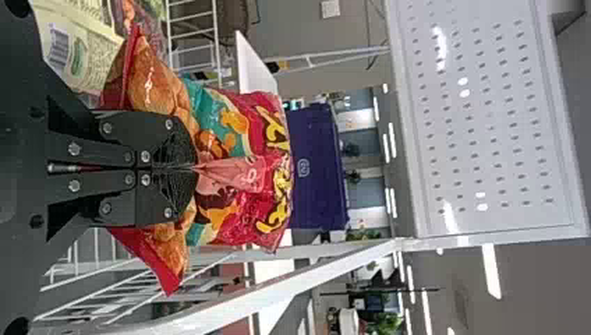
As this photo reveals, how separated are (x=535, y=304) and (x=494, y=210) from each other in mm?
3238

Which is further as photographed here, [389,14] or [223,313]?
[389,14]

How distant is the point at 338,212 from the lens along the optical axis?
1.219 meters

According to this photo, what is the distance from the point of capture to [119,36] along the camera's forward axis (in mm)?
325

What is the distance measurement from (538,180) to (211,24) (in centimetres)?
159.6

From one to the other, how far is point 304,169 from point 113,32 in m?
0.996

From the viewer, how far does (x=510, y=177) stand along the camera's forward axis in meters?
0.368

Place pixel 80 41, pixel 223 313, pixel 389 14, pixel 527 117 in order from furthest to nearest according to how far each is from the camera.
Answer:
pixel 389 14 > pixel 527 117 > pixel 80 41 > pixel 223 313

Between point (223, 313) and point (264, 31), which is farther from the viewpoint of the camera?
point (264, 31)

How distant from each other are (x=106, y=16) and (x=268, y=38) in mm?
2118

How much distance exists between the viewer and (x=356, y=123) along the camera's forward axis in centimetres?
979.3

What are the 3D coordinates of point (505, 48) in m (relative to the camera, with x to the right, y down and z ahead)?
(0.259, -0.149, 0.378)

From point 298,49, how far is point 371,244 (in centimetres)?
207.8

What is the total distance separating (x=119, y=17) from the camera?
1.075ft

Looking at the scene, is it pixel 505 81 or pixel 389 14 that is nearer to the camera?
pixel 505 81

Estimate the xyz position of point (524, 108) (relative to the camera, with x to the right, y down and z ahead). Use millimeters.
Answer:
(277, -72, 370)

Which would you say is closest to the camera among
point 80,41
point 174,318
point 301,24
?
point 174,318

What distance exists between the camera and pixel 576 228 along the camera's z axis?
0.352 m

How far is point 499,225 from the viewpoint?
366mm

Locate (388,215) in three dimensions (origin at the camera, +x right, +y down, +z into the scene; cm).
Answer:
(281.6, 158.0, 966.7)

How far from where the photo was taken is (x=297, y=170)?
1283 millimetres

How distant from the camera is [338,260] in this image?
29.4 centimetres
